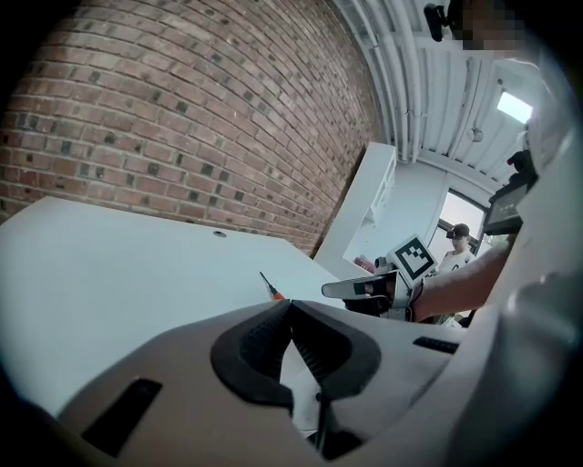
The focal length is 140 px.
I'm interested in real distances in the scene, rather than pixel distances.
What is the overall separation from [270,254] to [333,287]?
17.18 inches

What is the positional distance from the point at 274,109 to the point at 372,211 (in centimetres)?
116.7

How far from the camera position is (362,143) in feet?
3.85

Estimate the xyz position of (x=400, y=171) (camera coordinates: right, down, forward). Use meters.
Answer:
(1.915, -1.075, 1.898)

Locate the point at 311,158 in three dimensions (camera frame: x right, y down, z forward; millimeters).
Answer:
(137, -489, 821)

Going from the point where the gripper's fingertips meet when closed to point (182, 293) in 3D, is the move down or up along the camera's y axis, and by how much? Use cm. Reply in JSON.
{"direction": "down", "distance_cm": 6.9}

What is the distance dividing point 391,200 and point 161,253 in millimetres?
2676

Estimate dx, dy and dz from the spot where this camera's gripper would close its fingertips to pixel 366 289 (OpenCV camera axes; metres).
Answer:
(0.114, 0.035, 0.084)

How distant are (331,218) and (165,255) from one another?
1.34m

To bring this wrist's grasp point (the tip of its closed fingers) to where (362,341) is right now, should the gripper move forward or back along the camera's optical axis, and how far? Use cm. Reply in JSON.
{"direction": "back", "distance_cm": 6.0}

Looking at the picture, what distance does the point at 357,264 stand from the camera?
1173mm

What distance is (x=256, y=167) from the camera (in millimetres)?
613

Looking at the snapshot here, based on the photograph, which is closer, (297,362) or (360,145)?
(297,362)

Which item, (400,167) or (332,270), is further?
(400,167)

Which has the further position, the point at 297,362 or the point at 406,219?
the point at 406,219

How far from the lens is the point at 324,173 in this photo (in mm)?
984

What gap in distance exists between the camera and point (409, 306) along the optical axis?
162mm

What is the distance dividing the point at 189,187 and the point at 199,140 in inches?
7.16

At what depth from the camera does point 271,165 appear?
66.1 cm

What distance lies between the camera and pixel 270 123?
542 millimetres

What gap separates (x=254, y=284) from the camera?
37.7 cm

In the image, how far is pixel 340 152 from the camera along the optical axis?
99.3 cm

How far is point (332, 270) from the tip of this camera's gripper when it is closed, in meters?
1.24

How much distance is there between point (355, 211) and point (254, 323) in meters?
1.30

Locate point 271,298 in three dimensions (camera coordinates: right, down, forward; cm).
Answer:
(-5.1, 17.6, 35.1)

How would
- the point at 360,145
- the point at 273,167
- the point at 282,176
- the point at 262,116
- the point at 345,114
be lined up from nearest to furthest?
the point at 262,116 < the point at 273,167 < the point at 282,176 < the point at 345,114 < the point at 360,145

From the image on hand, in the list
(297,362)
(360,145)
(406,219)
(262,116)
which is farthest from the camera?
(406,219)
